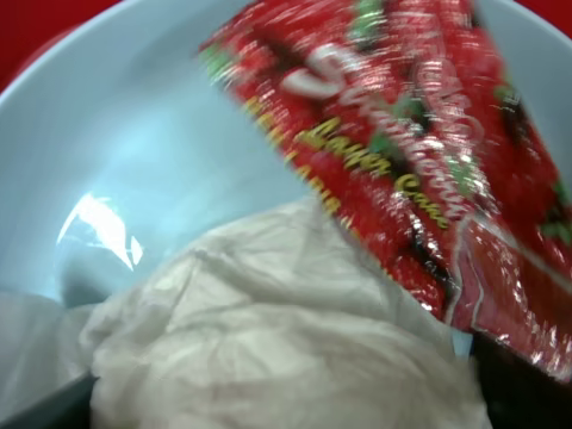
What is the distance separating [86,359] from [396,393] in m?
0.074

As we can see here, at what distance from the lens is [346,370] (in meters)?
0.076

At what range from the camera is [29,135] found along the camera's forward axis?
89 millimetres

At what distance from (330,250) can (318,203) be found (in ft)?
0.044

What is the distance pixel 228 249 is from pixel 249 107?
0.119 ft

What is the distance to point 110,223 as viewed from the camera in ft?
0.338

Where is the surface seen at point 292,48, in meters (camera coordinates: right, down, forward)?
(0.002, -0.041, 0.095)

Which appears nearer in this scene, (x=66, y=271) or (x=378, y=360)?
(x=378, y=360)

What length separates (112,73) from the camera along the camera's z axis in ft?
0.298

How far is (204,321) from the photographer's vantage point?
85mm

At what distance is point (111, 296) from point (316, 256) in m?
0.054

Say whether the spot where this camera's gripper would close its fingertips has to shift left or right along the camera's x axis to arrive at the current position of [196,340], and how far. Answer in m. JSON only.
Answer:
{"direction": "left", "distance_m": 0.026}

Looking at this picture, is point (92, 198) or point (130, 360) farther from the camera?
point (92, 198)

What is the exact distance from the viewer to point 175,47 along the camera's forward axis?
0.093 m

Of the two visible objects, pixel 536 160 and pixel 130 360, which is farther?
pixel 536 160

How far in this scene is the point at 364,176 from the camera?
0.099 meters

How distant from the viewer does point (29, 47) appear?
103mm

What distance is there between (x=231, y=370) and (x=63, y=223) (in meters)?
0.058

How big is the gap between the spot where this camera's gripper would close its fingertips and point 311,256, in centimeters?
2.4

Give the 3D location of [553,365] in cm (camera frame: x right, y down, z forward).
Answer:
(7.5, 4.2, 10.1)

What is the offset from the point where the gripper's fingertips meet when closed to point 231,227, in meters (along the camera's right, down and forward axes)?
(-0.022, -0.031, 0.009)

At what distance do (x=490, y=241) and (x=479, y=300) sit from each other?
0.016 metres

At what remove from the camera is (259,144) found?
4.06 inches

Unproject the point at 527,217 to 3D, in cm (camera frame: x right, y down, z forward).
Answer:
(6.7, 0.1, 10.0)
